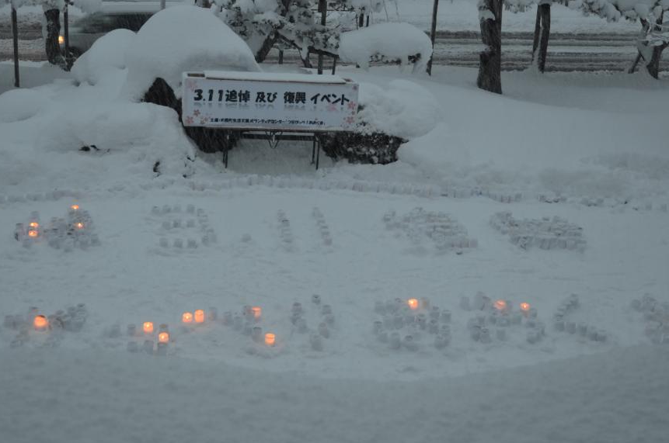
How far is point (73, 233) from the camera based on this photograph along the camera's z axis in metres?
7.41

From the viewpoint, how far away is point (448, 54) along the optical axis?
20.5m

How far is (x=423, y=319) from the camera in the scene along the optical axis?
618cm

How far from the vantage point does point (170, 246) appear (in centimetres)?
746

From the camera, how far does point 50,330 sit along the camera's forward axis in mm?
5683

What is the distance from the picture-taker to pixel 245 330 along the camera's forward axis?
5868 millimetres

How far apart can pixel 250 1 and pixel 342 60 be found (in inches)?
72.6

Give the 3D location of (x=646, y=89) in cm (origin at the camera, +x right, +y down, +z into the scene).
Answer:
(631, -268, 1646)

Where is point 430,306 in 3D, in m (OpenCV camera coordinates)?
(0.79, 0.70, 6.55)

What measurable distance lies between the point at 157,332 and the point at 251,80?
478 centimetres

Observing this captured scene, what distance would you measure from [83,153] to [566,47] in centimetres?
1732

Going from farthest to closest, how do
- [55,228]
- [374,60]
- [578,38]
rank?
[578,38], [374,60], [55,228]

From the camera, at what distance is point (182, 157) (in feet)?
31.6

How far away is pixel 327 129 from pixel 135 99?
2.57 metres

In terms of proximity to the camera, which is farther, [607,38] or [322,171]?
[607,38]

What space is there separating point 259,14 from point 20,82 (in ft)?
15.3

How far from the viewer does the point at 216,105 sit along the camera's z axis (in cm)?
978

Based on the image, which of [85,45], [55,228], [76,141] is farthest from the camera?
[85,45]

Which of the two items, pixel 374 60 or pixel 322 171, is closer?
pixel 322 171

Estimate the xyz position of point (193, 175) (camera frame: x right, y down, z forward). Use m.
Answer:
(-1.72, -0.56, 9.51)

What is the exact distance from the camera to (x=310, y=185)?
952 centimetres

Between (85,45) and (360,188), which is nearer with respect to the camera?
(360,188)

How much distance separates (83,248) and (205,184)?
222cm
